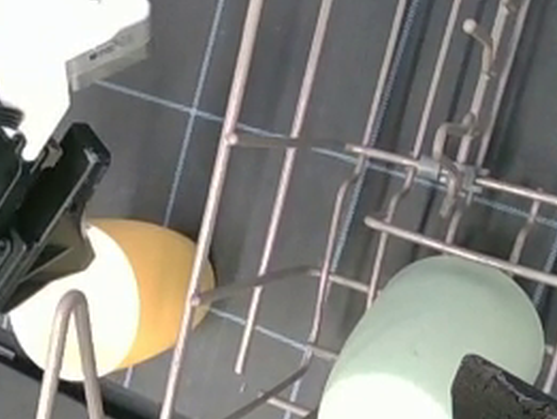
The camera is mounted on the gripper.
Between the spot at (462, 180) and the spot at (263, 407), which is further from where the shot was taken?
It would be the spot at (263, 407).
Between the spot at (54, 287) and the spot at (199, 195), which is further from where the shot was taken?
It would be the spot at (199, 195).
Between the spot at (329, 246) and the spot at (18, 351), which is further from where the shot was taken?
It would be the spot at (18, 351).
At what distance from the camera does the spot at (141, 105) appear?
The spot at (141, 105) sits about 50.7cm away.
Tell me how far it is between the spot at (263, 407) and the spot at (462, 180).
They're about 17.8cm apart.
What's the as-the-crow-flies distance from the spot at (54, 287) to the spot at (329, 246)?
About 15.0cm.
